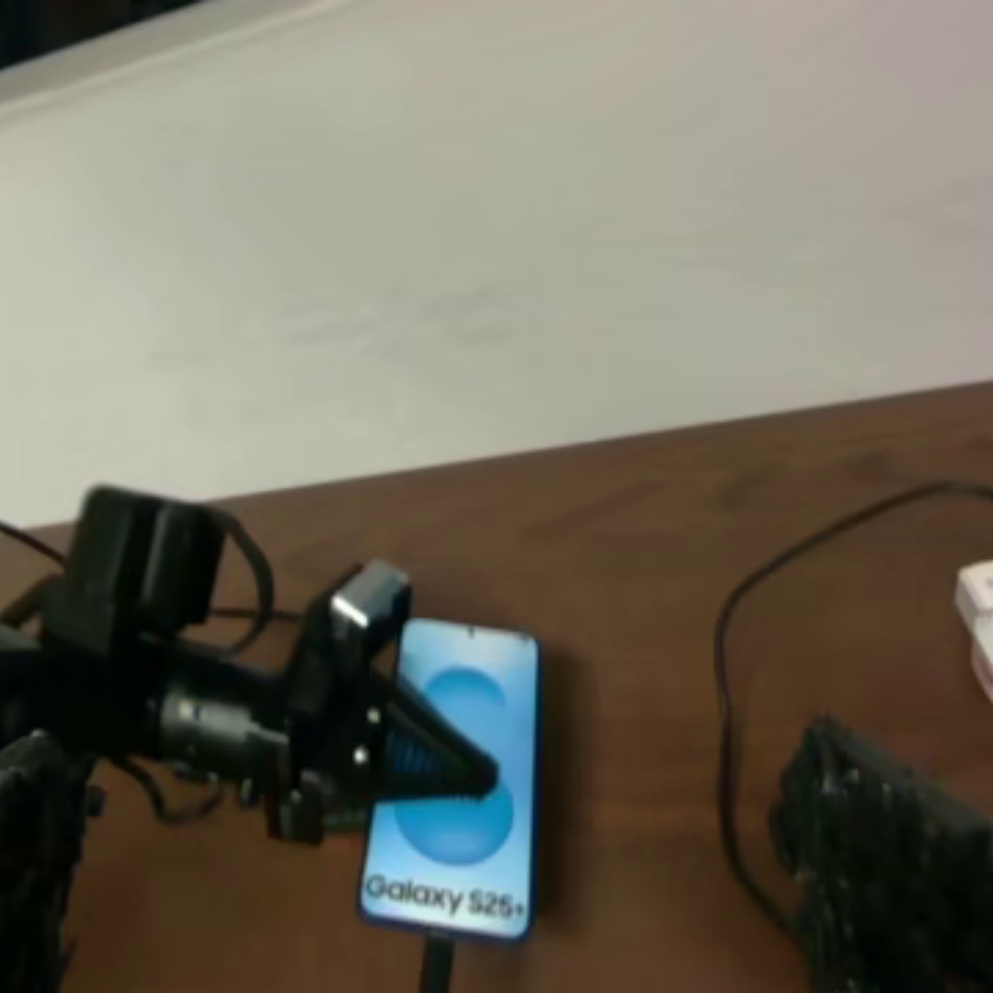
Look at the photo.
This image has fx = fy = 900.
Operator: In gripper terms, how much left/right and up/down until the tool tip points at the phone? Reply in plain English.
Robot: Needs 1.8 centimeters to the right and 23.9 centimeters down to point at the phone.
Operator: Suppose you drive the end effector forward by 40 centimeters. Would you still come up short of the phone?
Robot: No
